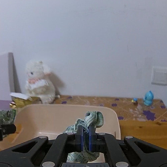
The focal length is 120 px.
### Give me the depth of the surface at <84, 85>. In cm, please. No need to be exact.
about 65 centimetres

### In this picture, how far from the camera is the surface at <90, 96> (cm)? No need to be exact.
about 66 centimetres

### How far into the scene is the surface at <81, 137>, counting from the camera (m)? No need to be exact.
about 0.09 metres

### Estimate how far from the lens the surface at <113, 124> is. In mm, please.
about 311 millimetres

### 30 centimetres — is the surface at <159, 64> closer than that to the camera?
no

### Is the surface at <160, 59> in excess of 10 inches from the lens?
yes

